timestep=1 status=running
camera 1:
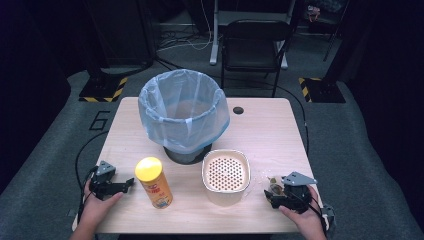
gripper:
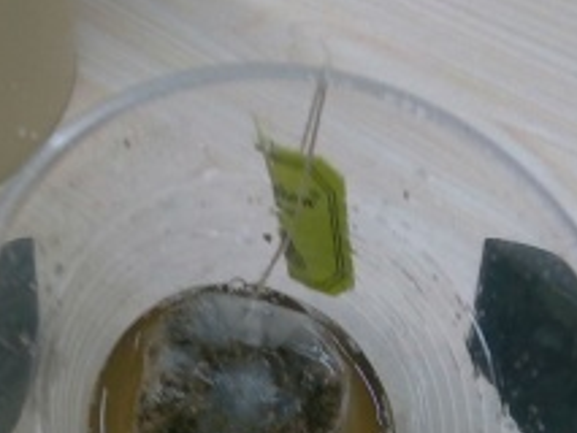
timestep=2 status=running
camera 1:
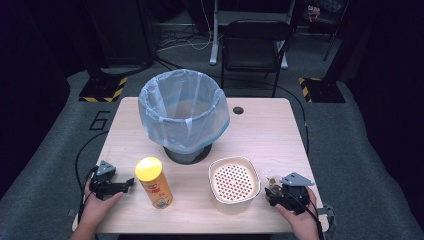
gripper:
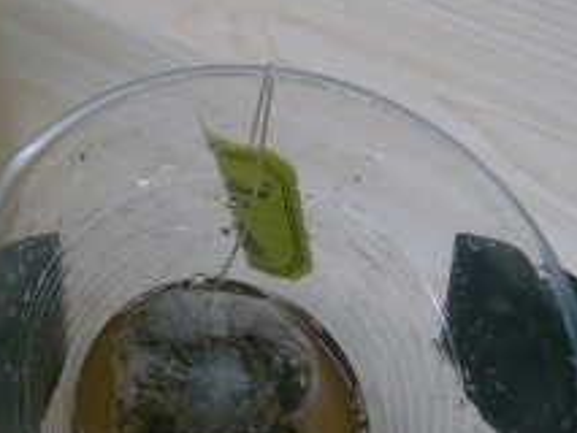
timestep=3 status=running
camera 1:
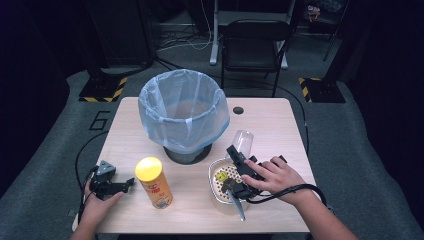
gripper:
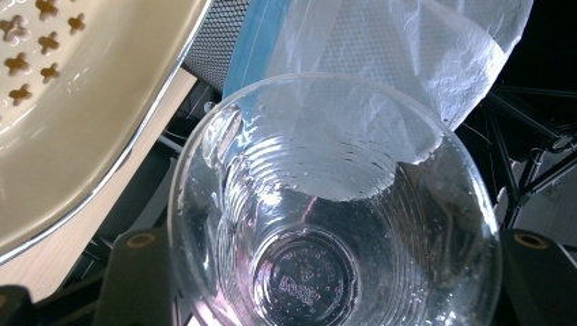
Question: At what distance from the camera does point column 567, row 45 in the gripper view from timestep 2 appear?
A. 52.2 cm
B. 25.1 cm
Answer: B

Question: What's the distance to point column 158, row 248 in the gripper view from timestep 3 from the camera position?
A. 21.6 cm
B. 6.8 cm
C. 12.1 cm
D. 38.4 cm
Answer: B

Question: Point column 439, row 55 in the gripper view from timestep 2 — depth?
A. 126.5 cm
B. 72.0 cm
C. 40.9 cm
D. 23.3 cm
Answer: D

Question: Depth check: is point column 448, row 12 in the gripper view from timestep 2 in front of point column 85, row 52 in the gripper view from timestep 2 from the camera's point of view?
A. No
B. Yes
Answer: A

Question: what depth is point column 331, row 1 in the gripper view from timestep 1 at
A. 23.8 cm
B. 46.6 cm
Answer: A

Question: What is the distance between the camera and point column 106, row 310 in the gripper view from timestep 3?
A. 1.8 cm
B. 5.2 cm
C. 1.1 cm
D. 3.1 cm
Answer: B

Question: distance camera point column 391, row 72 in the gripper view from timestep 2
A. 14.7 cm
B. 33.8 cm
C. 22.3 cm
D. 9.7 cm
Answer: C

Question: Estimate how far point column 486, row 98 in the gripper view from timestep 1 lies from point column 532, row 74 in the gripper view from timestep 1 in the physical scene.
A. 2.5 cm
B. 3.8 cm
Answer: A

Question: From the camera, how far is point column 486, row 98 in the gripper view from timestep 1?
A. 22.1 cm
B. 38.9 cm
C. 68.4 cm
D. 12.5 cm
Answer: A

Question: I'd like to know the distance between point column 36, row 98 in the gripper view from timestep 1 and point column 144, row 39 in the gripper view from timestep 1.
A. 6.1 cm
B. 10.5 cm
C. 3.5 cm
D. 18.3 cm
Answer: A

